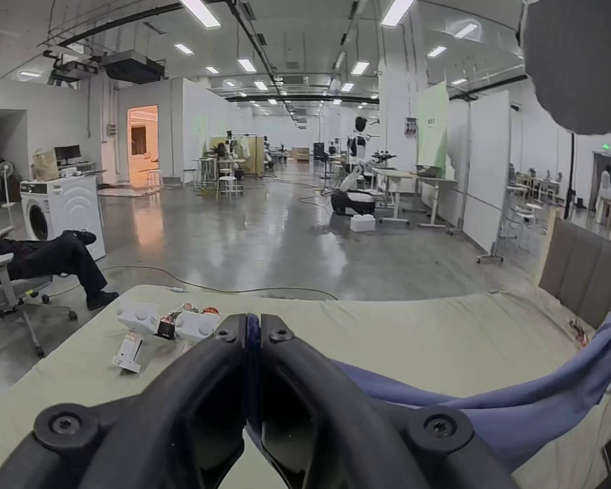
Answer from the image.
Quick one: depth of pixel (373,63)? -> 5.55 meters
From where the camera stands, is pixel (182,86) or pixel (380,296) closer? -> pixel (380,296)
distance from camera to pixel (73,304)? -> 1.37 meters
Give me the range from the camera to pixel (186,110). -> 5.58 meters
Which of these two is further from the camera: pixel (403,8), pixel (421,325)? -> pixel (403,8)
